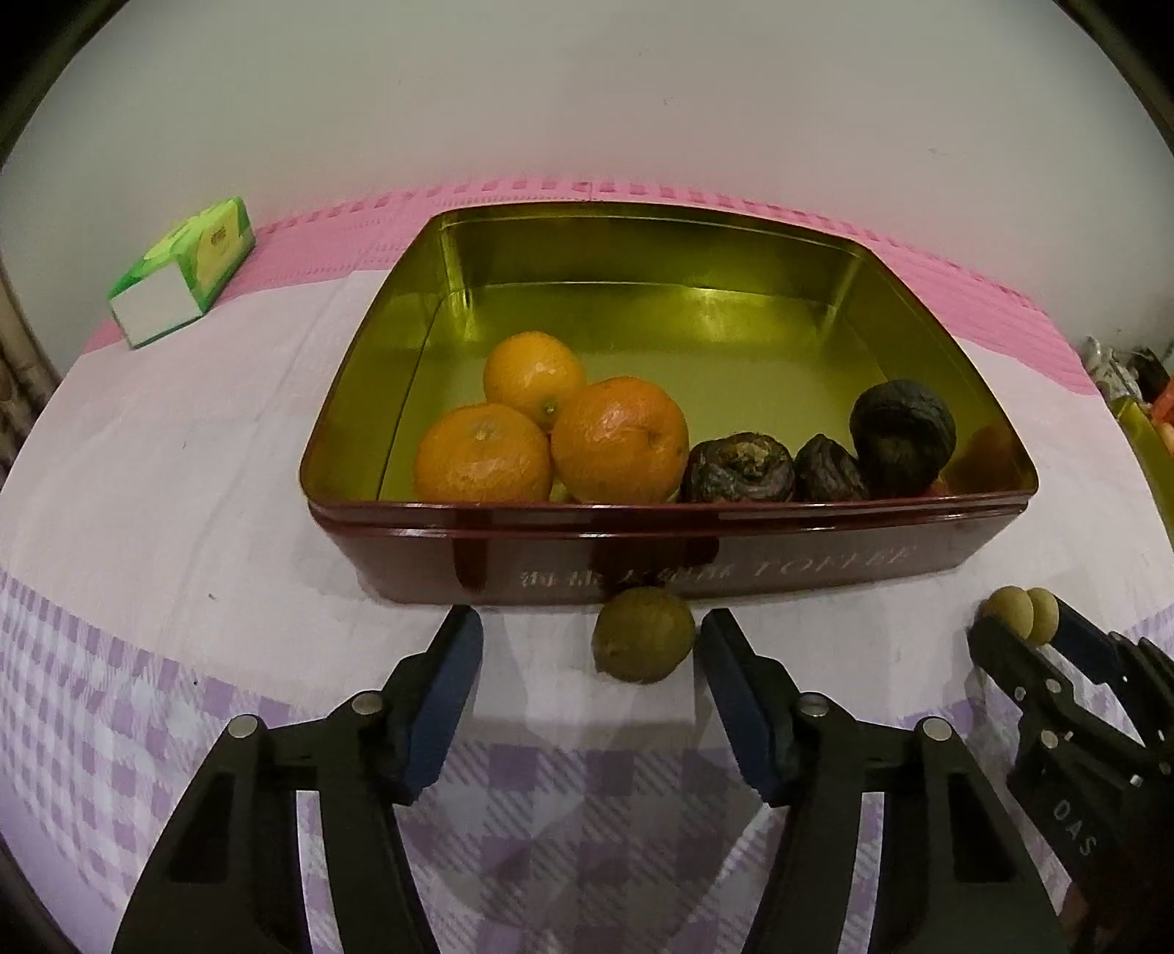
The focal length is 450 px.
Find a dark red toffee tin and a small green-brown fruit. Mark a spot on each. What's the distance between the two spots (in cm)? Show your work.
Dark red toffee tin: pixel (734, 566), depth ≈ 11.1 cm
Small green-brown fruit: pixel (644, 635), depth ≈ 10.4 cm
Offset in the image plane ≈ 2.9 cm
Depth offset = 11.1 - 10.4 = 0.7 cm
Straight-line distance = √(offset in the image plane² + depth offset²) = √(2.9² + 0.7²) = 3.0 cm
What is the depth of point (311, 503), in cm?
9.0
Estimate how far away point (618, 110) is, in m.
0.269
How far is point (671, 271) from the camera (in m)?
0.220
